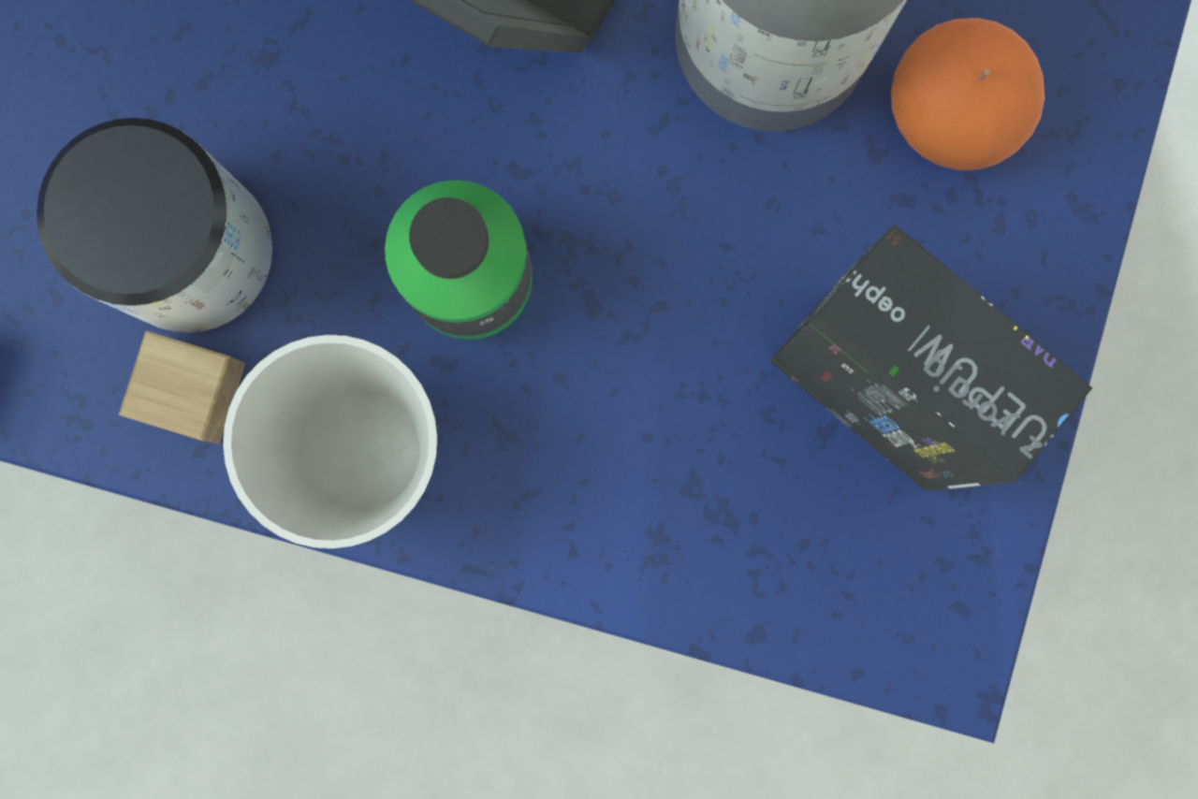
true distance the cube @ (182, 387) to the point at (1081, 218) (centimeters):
40.2
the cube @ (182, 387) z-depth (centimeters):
78.5
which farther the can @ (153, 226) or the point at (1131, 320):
point at (1131, 320)
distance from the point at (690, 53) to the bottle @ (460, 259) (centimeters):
15.5
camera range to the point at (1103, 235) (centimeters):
82.7
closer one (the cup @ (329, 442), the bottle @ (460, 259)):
bottle
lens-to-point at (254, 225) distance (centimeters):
78.0
